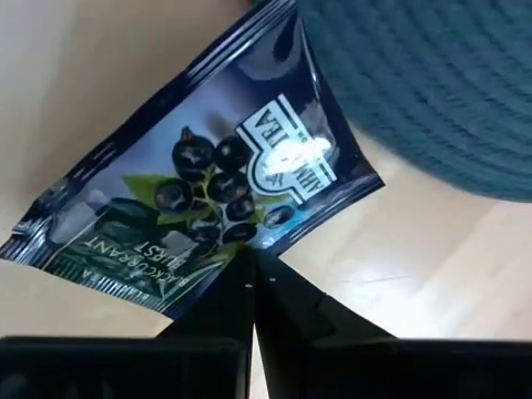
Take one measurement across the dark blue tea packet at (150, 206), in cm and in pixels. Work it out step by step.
Real size ≈ 8.0 cm
Edges: (51, 273), (328, 89)
Size in the image = sqrt((328 - 51)^2 + (273 - 89)^2) = 333 px
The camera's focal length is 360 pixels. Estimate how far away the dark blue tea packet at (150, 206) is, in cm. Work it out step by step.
Distance from the camera = focal length * real size / size in the image = 360 * 8.0 / 333 = 8.6 cm
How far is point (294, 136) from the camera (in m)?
0.085
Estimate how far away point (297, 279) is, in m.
0.082
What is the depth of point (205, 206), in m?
0.089
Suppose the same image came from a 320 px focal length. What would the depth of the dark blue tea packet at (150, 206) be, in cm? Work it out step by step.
Distance from the camera = focal length * real size / size in the image = 320 * 8.0 / 333 = 7.7 cm
